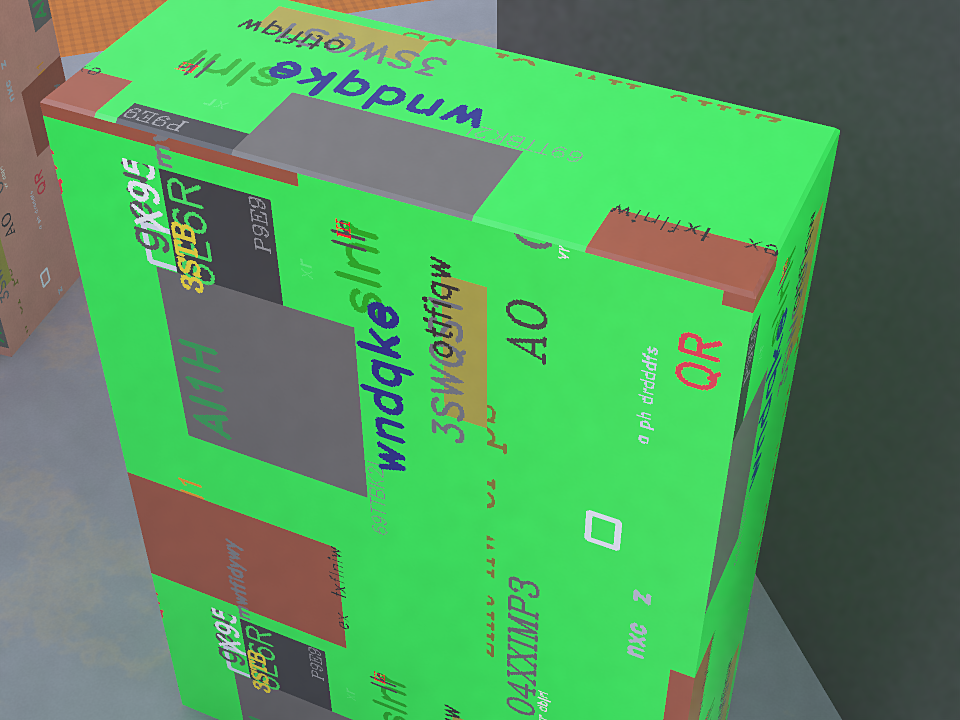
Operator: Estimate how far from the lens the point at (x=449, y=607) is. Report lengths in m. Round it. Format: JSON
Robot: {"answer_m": 0.34}
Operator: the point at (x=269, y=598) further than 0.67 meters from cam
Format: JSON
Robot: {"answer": false}
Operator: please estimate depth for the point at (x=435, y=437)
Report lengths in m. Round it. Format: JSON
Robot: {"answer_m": 0.31}
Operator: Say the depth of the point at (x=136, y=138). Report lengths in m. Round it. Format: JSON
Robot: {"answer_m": 0.29}
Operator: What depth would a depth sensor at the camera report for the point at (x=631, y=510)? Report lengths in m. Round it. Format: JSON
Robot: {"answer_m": 0.29}
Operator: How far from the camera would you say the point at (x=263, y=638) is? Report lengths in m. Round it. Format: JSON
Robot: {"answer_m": 0.39}
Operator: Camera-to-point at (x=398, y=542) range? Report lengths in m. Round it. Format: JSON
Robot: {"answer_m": 0.34}
